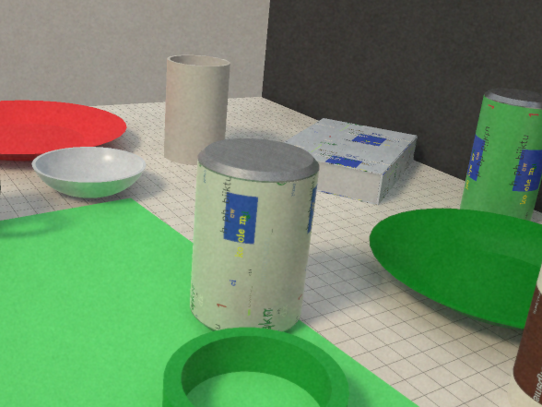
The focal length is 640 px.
Q: How far from the camera would you say the can at (252, 233) is? Use a full sentence.
A: The photo places the can at (252, 233) at a depth of 36.8 cm.
Q: Depth to the plate at (32, 126), please. Use a full sentence.
A: Relative to the camera, the plate at (32, 126) sits at a depth of 76.5 cm.
Q: I want to know how far the can at (252, 233) is from the plate at (32, 126). Use a full sentence.
A: Measured in 3D, the distance from the can at (252, 233) to the plate at (32, 126) is 49.6 cm.
Q: what depth is pixel (536, 215) at
Use a full sentence.
A: Measured from the camera, pixel (536, 215) is 65.2 cm away.
Q: Determine the distance from pixel (80, 133) to pixel (519, 351). Use a full sentence.
A: The segment joining pixel (80, 133) and pixel (519, 351) has a length of 56.4 cm.
Q: What distance separates pixel (201, 356) from pixel (528, 317)? Use a full sentence.
A: The distance from pixel (201, 356) to pixel (528, 317) is 17.9 cm.
